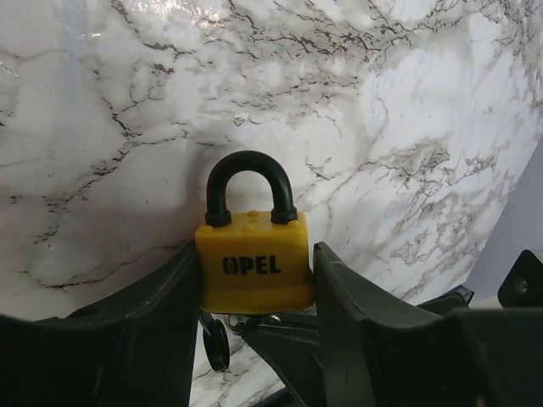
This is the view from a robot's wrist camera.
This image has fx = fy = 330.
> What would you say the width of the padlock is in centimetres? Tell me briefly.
4.2 cm or so.
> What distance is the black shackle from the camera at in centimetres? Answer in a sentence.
I'd estimate 12.3 cm.
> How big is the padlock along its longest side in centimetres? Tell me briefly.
close to 6.3 cm
